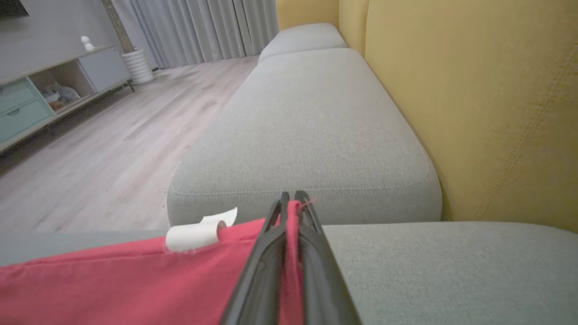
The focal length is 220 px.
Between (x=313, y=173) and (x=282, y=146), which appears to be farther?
(x=282, y=146)

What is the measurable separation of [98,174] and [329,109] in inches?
52.43

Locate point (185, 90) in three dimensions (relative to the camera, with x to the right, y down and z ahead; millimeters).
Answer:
(-1030, -888, 2190)

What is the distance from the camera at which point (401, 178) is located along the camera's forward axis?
0.382 m

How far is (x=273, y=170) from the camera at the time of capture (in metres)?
0.424

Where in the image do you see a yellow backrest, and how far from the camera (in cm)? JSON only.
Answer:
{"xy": [474, 113], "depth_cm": 33.4}

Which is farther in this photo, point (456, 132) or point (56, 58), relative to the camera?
point (56, 58)

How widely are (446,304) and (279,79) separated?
0.785 metres

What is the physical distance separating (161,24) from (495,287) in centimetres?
400.2

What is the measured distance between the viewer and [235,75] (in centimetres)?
236.5

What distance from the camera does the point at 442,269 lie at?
0.745 ft

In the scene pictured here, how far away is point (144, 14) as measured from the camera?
286.9 cm

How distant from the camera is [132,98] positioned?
228.5 centimetres

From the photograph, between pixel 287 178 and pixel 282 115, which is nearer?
pixel 287 178

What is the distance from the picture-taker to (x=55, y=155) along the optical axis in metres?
1.475

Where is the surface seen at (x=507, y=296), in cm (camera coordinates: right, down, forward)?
(20.3, 10.8, 19.6)

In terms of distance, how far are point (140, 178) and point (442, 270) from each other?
1266 mm

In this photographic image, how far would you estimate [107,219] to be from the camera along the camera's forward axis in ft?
2.983
